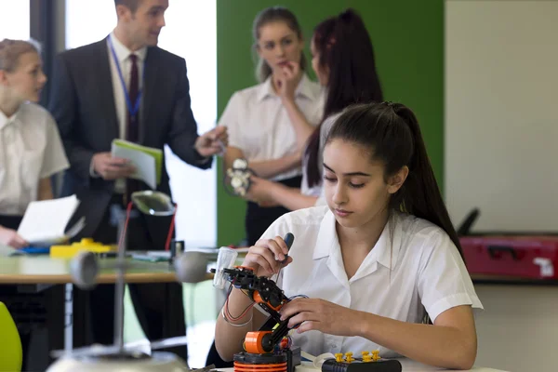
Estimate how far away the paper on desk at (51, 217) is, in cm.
375.6
